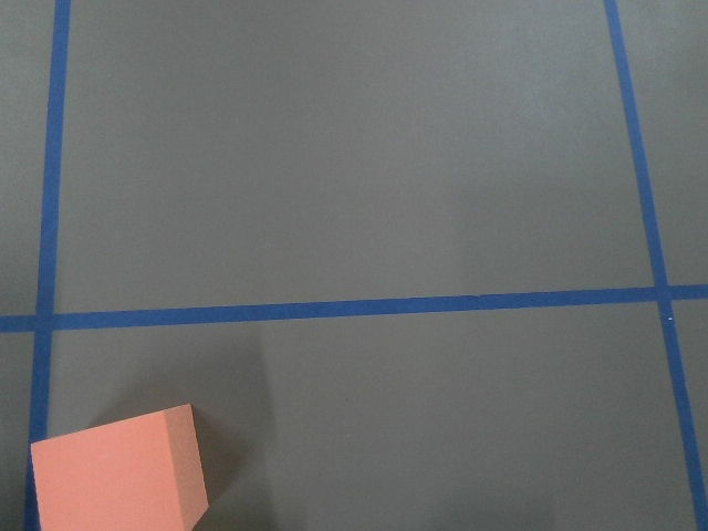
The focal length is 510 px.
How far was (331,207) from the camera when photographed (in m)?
0.343

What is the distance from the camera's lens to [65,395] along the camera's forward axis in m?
0.304

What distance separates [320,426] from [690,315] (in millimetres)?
265

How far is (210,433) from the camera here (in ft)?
1.011

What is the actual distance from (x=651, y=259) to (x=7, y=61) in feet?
1.503

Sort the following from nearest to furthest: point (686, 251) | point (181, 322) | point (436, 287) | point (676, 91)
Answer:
point (181, 322) < point (436, 287) < point (686, 251) < point (676, 91)

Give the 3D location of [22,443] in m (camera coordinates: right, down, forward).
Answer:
(-0.192, 0.102, 0.296)

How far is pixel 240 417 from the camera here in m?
0.312

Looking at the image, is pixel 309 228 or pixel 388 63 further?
pixel 388 63

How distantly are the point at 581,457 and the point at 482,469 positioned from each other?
2.59 inches

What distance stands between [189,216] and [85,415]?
135mm

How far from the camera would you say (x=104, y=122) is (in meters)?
0.337

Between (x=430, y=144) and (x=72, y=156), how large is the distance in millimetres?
237

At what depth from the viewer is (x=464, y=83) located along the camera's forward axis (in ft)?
1.215

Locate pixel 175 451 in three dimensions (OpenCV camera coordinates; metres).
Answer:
(-0.089, 0.092, 0.256)

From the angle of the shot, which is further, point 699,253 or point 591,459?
point 699,253

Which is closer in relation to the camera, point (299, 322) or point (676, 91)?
point (299, 322)

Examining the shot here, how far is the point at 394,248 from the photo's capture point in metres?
0.342

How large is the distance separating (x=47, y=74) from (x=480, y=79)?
0.298m

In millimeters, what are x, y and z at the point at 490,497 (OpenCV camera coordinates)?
(85, 142, 318)

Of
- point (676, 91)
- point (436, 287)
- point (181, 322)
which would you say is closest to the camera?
point (181, 322)

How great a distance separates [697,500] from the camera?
0.331m

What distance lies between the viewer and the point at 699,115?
38.6cm
